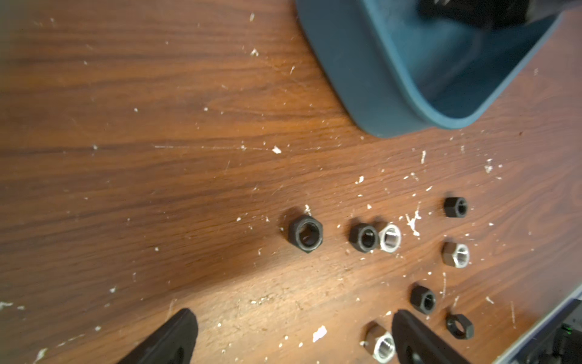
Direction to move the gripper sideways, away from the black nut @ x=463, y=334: left.
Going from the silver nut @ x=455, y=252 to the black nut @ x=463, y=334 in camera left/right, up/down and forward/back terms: 0.006 m to the right, 0.077 m down and 0.004 m back.
